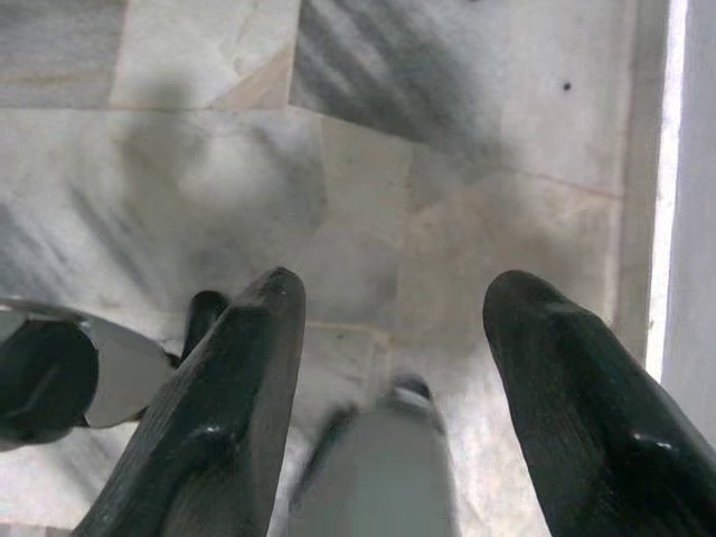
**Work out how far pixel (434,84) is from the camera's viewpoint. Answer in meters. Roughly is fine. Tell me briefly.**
The range from the camera to pixel (434,84) is 0.67 m.

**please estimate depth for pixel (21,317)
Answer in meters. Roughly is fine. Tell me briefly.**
In camera coordinates, pixel (21,317) has a depth of 0.30 m.

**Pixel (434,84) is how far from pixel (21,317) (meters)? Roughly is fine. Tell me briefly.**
The distance of pixel (21,317) from pixel (434,84) is about 0.58 m.

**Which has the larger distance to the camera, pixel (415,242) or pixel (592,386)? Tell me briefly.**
Between pixel (415,242) and pixel (592,386), the one lying at greater depth is pixel (415,242).

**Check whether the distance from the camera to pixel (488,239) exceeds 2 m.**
no

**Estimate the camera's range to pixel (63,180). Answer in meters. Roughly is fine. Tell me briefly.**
Looking through the camera, pixel (63,180) is about 0.70 m away.

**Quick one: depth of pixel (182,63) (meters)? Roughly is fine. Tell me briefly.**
The camera sees pixel (182,63) at a depth of 0.71 m.

